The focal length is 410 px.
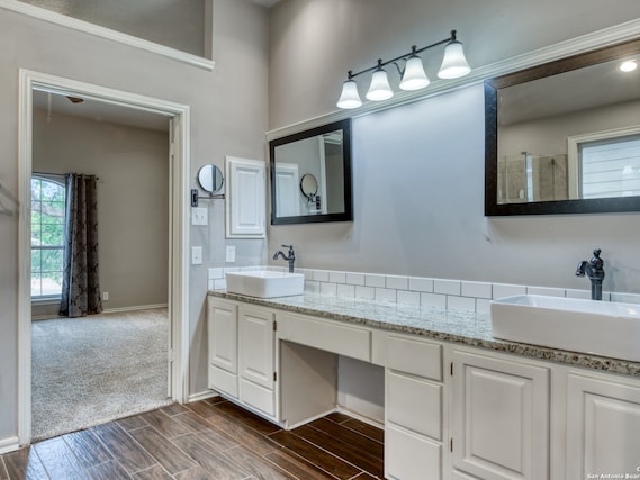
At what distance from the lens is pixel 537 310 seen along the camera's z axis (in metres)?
1.47

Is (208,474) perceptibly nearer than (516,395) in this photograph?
No

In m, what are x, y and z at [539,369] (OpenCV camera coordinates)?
(0.78, 0.46, 1.46)

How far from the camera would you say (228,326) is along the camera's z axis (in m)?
2.92

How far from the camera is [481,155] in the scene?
2158 mm

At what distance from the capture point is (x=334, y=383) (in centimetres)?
289

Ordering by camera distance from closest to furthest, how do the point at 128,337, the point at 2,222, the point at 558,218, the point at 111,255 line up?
the point at 558,218 < the point at 2,222 < the point at 128,337 < the point at 111,255

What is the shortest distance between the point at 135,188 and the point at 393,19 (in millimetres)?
5414

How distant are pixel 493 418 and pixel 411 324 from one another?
1.65 feet

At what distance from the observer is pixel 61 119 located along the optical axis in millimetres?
5994

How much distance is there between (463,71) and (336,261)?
4.83 feet

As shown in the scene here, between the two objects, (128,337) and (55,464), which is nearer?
(55,464)

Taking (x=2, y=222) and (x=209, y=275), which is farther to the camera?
(x=209, y=275)

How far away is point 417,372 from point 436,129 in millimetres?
1353

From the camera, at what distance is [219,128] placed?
3.26 m

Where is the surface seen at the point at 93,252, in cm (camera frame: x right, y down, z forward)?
(-339, 19, 621)

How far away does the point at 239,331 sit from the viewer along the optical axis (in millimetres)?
2836

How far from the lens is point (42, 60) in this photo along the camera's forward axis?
249 cm

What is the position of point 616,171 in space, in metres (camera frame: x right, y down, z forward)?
(1.25, -0.29, 1.73)

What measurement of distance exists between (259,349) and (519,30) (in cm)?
231

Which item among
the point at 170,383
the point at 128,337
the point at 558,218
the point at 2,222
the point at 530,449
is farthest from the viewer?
the point at 128,337

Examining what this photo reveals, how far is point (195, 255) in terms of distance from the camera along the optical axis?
10.2 feet

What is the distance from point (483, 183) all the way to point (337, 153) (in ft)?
3.60
